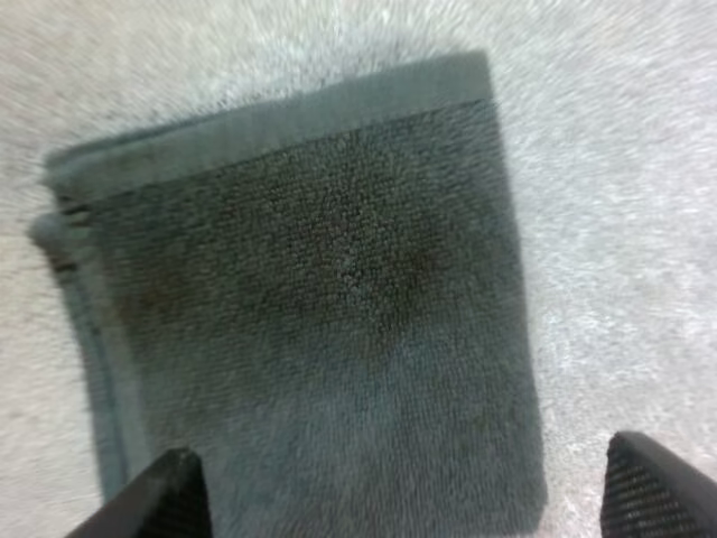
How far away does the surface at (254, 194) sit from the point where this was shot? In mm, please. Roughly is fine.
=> 214 mm.
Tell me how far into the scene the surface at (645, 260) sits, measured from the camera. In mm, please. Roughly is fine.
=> 231 mm.
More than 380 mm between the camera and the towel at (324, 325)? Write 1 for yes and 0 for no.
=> 0
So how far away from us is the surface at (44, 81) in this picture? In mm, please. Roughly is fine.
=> 213 mm.
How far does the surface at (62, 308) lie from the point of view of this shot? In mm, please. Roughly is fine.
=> 230 mm.
